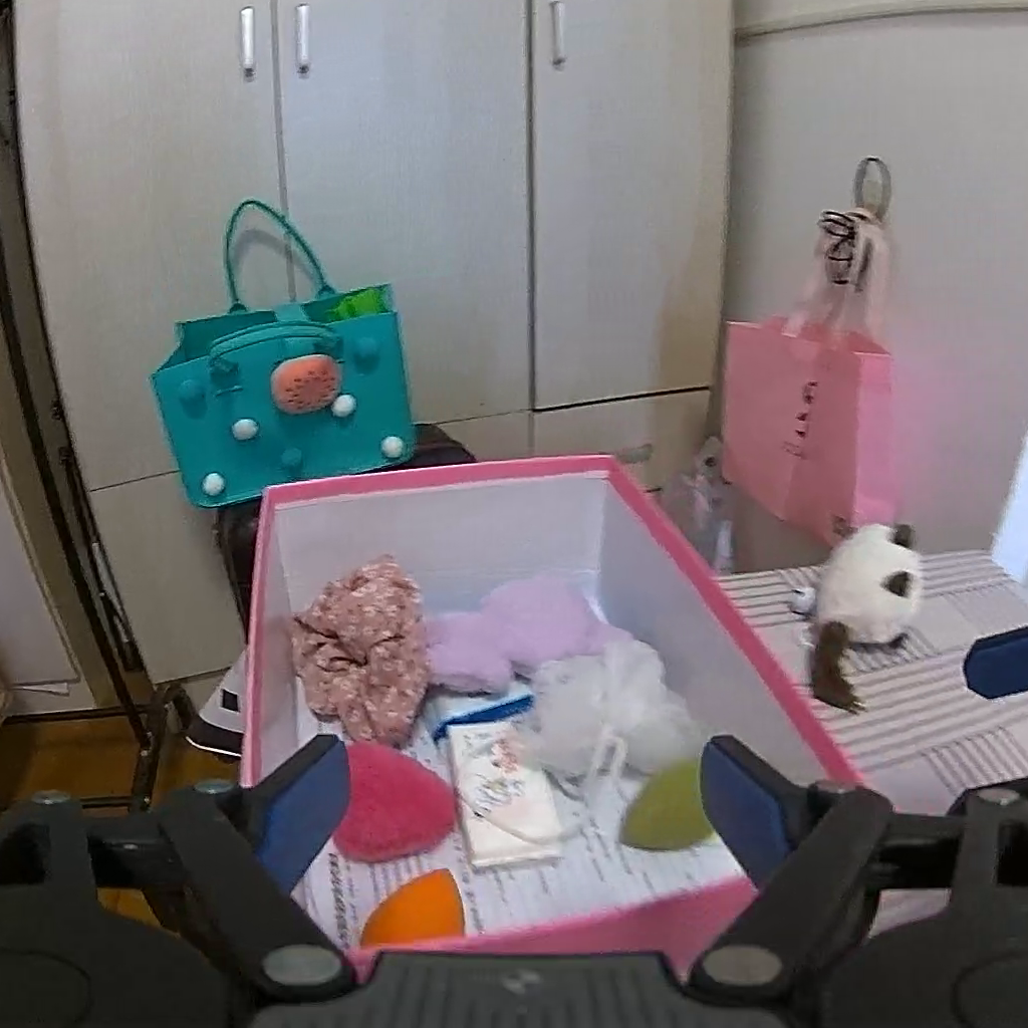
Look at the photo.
[request] Horizontal direction for moving the orange sponge at (x=416, y=906) to the pink box at (x=752, y=648)? (left/right)
[reply] Right
[request] Considering only the image's vertical axis, to reach the red sponge at (x=396, y=803), which way does the lilac plush at (x=521, y=632) need to move?
[reply] Down
[request] For the green sponge at (x=667, y=808), the stationary target, which direction must the red sponge at (x=396, y=803) be moved horizontally in the image?
[reply] Right
[request] For a robot that picked up the floral scrunchie at (x=365, y=653), which way would it carry it to reach the pink box at (x=752, y=648), left or right in the frame?
[reply] Right
[request] Relative to the tissue pack at (x=506, y=793), tell me if the pink box at (x=752, y=648) is right or left in the image.
[reply] Right
